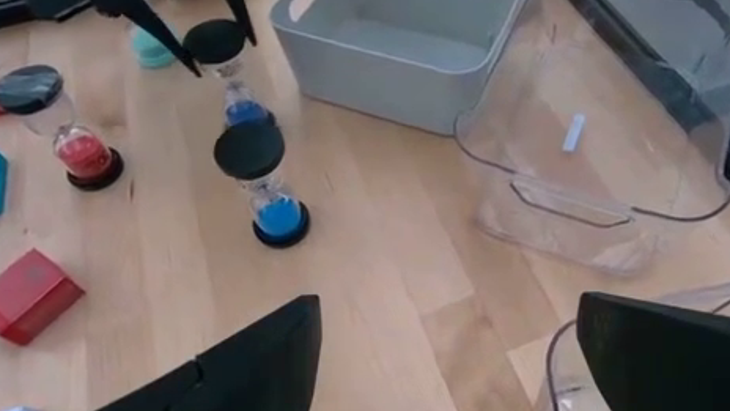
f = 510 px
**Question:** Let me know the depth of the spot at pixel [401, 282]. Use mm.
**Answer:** approximately 387 millimeters

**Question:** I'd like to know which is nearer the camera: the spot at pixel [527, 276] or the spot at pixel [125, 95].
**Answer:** the spot at pixel [527, 276]

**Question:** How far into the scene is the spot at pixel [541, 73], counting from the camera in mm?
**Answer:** approximately 497 millimeters

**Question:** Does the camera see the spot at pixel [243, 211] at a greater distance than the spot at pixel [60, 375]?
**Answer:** yes

